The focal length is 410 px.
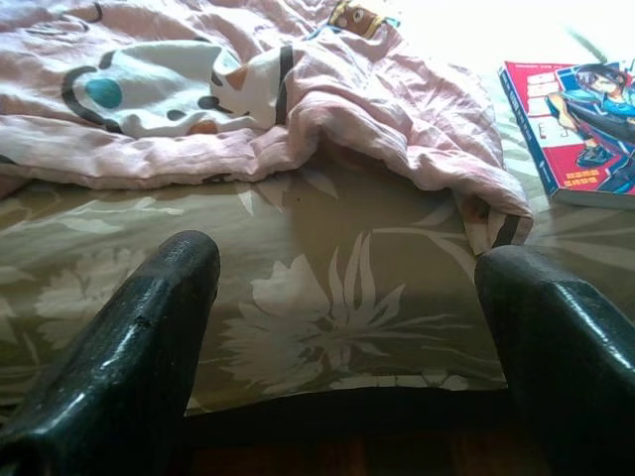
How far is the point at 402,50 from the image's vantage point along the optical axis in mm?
381

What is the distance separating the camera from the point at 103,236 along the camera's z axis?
285mm

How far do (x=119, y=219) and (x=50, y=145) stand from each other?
76 mm

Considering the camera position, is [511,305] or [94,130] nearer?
[511,305]

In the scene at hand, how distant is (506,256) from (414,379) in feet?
1.02

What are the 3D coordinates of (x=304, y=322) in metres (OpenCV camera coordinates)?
(-0.012, 0.061, 0.292)

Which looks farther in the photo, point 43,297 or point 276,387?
point 276,387

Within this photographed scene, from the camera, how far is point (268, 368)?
1.088 ft

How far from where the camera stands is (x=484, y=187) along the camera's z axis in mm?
254

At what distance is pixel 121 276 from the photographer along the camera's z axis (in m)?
0.28

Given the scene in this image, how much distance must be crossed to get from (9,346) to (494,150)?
38.3 centimetres

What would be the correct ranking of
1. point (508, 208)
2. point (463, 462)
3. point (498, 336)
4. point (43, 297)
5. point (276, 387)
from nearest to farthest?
point (498, 336)
point (508, 208)
point (43, 297)
point (276, 387)
point (463, 462)

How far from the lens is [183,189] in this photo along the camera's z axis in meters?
0.30

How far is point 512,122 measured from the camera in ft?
1.16

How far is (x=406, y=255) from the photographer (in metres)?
0.28

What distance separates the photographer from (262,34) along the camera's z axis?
416 millimetres

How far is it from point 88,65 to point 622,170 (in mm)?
430

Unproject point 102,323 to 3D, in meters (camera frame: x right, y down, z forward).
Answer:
(-0.034, 0.013, 0.062)

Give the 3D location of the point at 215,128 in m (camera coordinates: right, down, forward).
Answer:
(-0.086, -0.090, 0.327)

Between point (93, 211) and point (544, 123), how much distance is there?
0.37 metres

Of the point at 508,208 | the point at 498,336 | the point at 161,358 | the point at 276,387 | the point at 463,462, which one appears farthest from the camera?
the point at 463,462

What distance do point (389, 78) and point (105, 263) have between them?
0.941 feet

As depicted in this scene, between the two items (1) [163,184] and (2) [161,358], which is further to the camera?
(1) [163,184]
